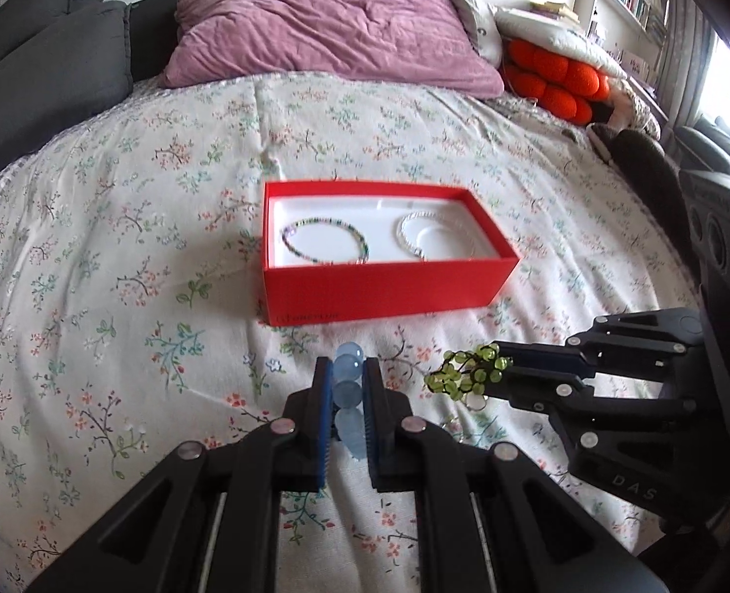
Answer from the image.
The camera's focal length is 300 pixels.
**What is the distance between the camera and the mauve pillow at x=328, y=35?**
17.9 inches.

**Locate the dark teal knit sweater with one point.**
Can't see any dark teal knit sweater.

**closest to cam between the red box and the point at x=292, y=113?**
The red box.

